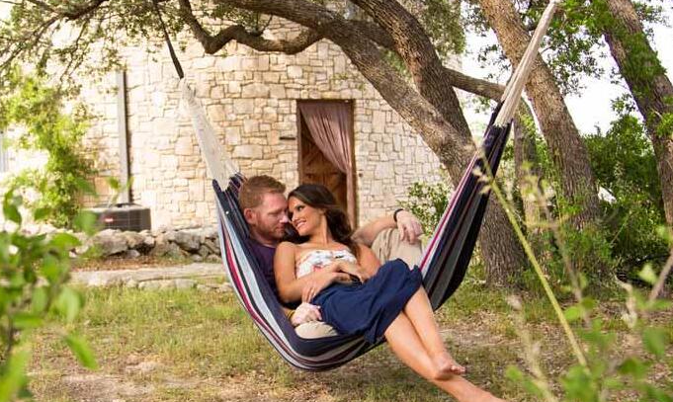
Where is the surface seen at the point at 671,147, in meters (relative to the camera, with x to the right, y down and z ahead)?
(1.81, -0.29, 4.95)

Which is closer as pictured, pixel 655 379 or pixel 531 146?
pixel 655 379

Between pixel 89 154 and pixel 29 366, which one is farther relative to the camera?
pixel 89 154

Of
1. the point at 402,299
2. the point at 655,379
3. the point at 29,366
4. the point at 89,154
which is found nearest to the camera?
the point at 402,299

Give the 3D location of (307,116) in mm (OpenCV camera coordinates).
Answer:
(-335, -968, 9911)

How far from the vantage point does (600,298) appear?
4.85 m

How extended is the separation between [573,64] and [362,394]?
2191 millimetres

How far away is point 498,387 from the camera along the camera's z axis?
318 centimetres

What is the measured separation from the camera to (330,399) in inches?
123

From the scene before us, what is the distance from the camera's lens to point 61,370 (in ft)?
12.1

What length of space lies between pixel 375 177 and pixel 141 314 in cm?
560

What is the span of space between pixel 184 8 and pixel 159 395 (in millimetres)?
3693

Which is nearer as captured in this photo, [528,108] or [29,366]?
[29,366]

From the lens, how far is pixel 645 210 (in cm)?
512

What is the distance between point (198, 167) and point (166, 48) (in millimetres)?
1331

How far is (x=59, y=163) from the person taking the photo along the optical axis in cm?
895

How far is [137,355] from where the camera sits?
4005 millimetres

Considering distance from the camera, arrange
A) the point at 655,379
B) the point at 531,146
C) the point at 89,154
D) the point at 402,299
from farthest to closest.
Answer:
the point at 89,154
the point at 531,146
the point at 655,379
the point at 402,299

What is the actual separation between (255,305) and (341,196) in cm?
762

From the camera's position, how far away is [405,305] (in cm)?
265

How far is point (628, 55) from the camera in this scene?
4643 millimetres

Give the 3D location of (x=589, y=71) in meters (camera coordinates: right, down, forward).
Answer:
(2.12, -1.09, 7.62)

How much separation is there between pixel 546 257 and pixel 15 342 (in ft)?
13.6
